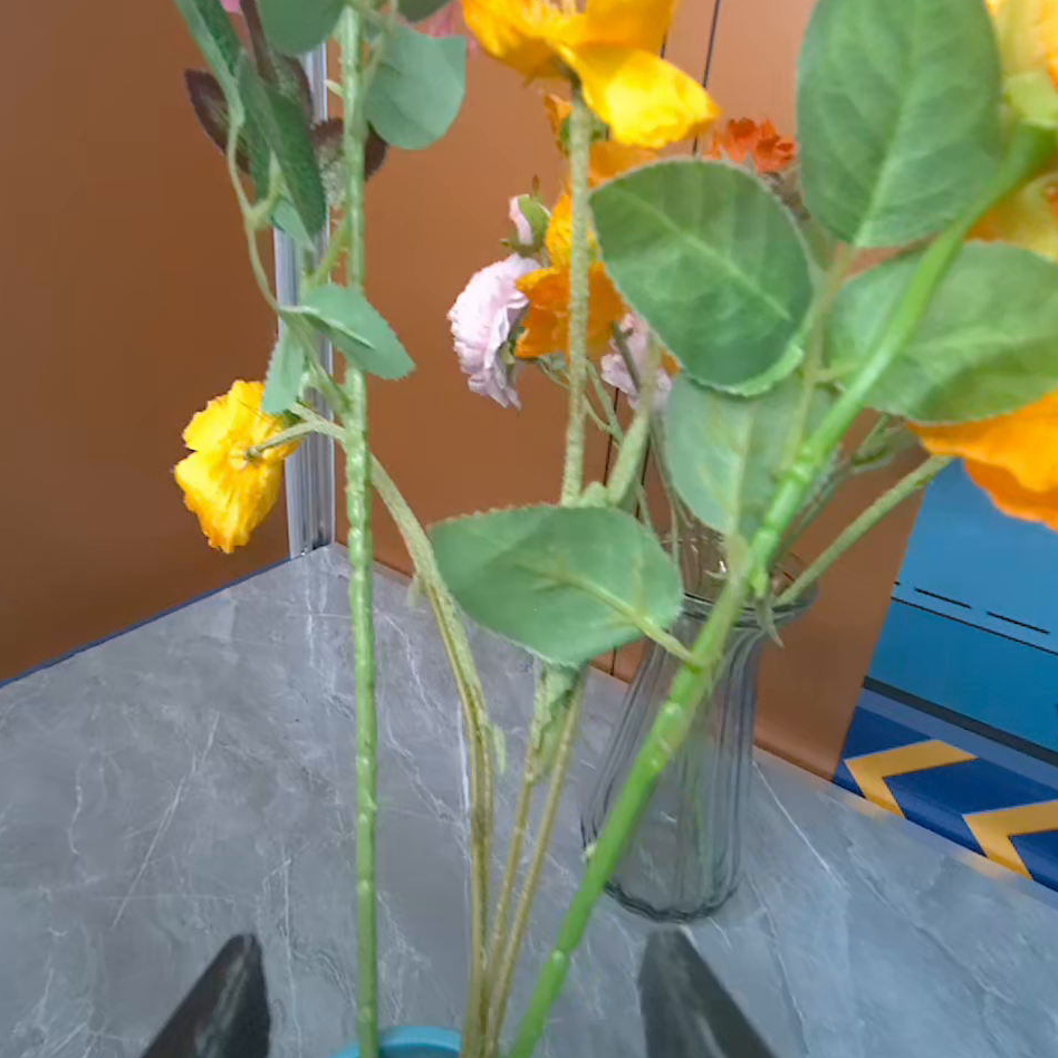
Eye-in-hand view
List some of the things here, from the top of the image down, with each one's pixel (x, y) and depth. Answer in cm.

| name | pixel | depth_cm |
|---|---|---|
| pink artificial flower | [483, 317] | 40.9 |
| orange artificial flower | [231, 489] | 31.3 |
| clear glass vase | [682, 861] | 45.8 |

